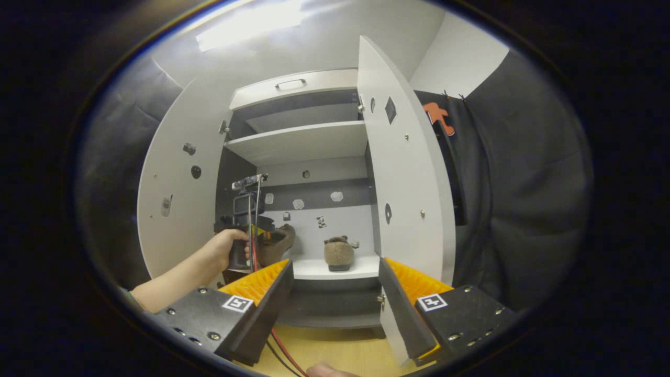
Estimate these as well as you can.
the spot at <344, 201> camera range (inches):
26.3
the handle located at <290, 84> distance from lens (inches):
19.5
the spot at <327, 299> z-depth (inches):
20.3
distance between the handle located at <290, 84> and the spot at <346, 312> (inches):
37.0
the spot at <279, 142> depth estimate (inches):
21.3
